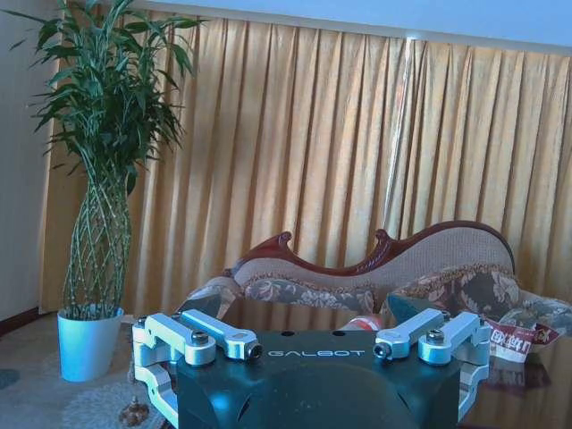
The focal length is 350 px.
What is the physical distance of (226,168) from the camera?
8.560ft

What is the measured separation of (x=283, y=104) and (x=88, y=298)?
5.909 feet

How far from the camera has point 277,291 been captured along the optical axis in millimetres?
1791

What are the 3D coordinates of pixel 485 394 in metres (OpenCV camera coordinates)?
(0.310, 0.274, 0.545)

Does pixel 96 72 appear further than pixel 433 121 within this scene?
No

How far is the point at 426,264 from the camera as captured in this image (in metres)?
1.999

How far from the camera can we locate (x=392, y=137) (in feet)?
8.440

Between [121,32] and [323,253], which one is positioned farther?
[323,253]

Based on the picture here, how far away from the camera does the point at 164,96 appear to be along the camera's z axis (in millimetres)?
2576

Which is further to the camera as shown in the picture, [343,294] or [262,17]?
[262,17]

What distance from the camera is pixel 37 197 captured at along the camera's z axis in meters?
2.504

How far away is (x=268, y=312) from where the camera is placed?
32.62 inches

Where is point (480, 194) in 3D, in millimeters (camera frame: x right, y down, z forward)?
(1447, -187, 2624)

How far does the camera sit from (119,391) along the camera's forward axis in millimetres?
1806

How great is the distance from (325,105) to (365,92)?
304 millimetres

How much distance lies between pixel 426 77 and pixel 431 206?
952 mm

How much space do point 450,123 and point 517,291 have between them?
4.419 feet

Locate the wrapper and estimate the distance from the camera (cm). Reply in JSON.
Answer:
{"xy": [513, 337], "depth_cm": 69.1}
